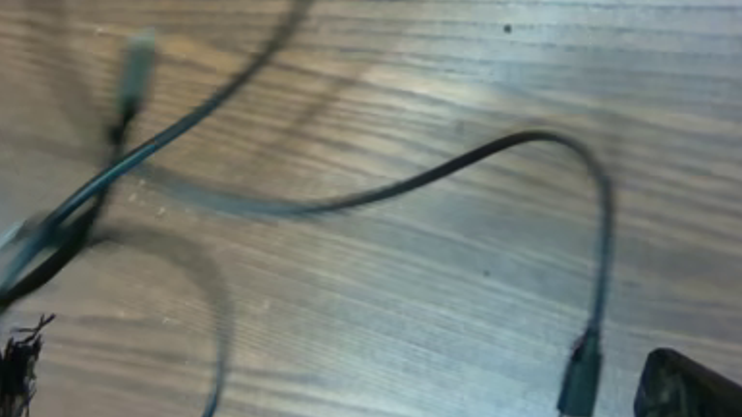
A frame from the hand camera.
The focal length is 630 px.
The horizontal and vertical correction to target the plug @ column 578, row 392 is 10.6 cm right and 14.0 cm down.
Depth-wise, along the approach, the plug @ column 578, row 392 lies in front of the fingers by 13.3 cm.
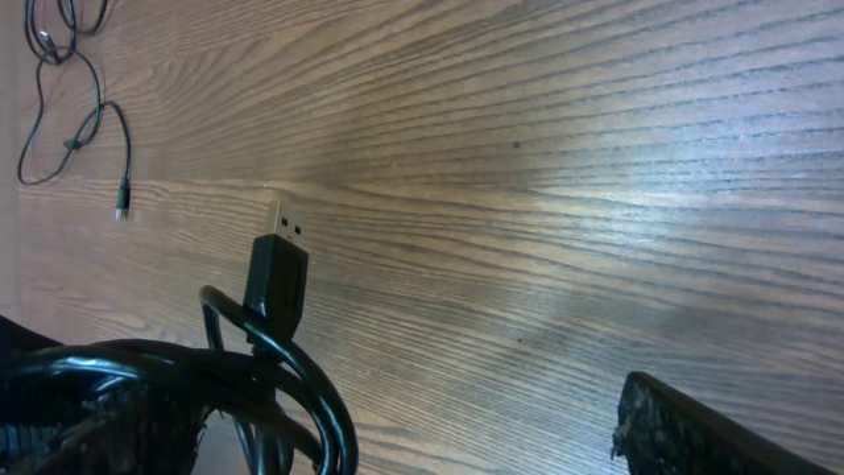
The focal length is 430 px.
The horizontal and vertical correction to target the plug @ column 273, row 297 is 3.9 cm left and 0.7 cm up.
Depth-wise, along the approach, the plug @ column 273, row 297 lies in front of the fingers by 2.7 cm.
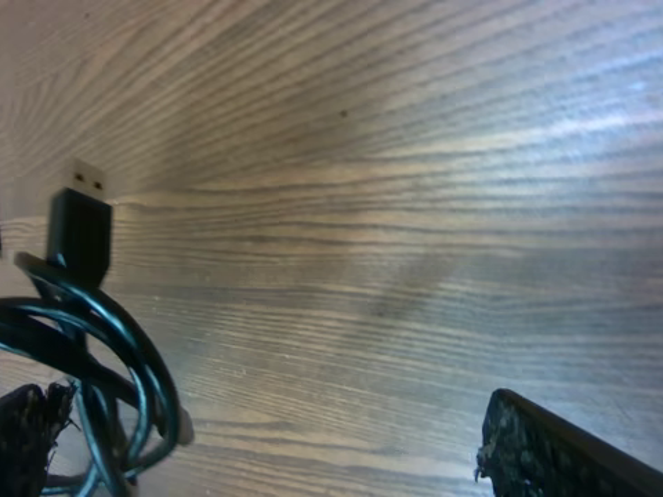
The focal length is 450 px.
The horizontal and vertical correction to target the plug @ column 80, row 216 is 5.6 cm left and 2.6 cm up.
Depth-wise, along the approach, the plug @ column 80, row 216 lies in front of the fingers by 4.8 cm.
